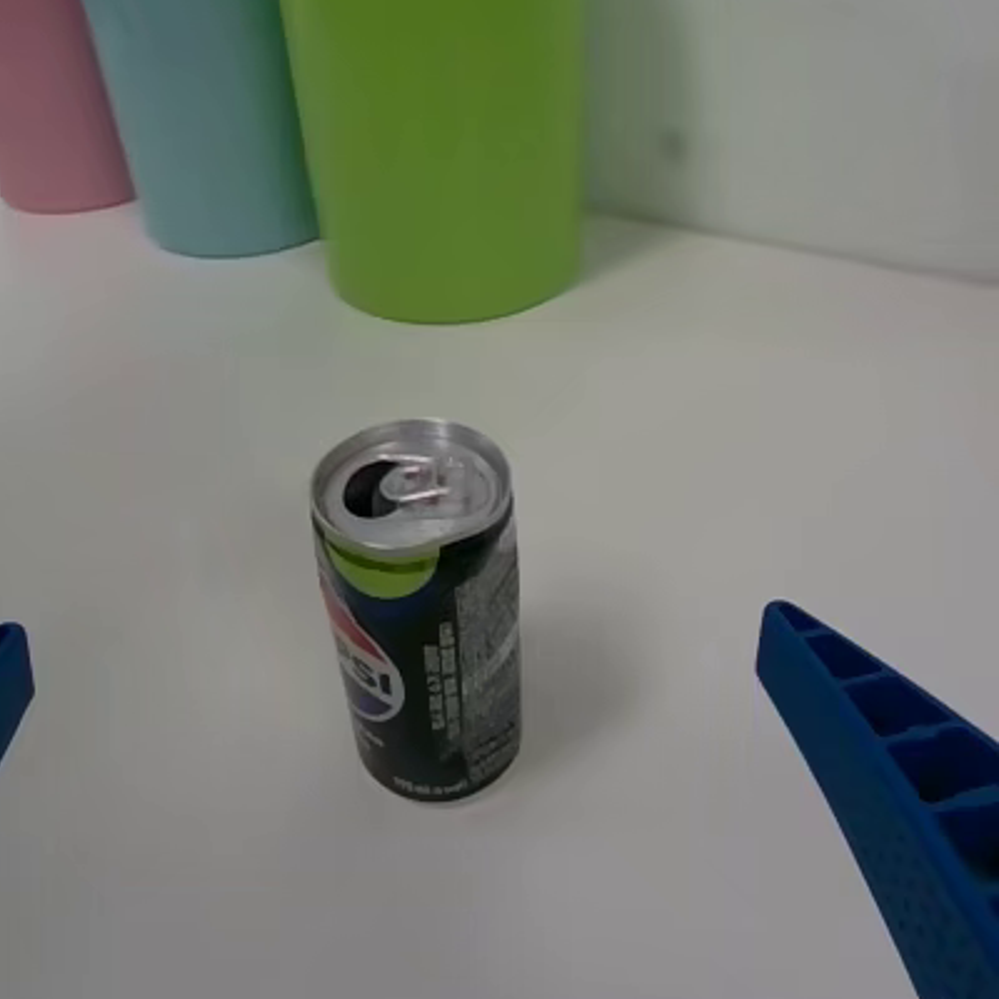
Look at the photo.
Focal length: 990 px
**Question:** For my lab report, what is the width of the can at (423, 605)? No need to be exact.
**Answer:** 2 inches

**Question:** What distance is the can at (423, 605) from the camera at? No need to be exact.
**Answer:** 9 inches

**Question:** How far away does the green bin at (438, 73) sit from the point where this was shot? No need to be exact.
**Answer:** 18 inches

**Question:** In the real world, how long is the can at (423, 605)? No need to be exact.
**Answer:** 4 inches

